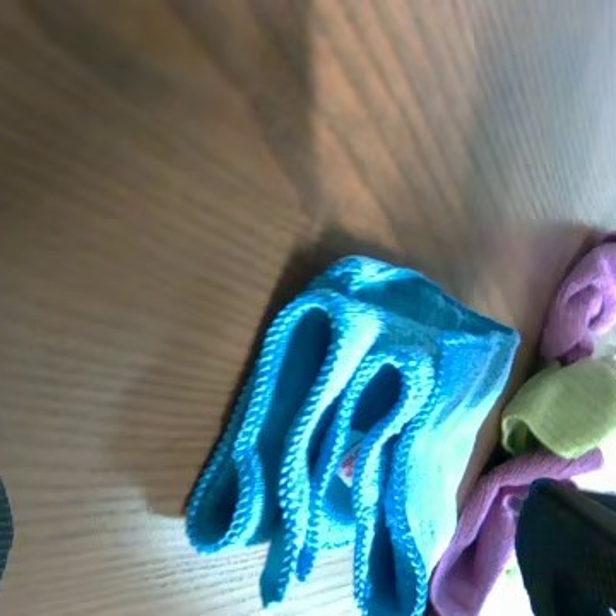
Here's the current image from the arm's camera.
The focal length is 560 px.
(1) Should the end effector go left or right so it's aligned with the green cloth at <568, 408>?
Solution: Right
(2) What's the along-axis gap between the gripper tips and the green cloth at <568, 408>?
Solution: 11.3 inches
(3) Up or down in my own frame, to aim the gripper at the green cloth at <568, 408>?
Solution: Down
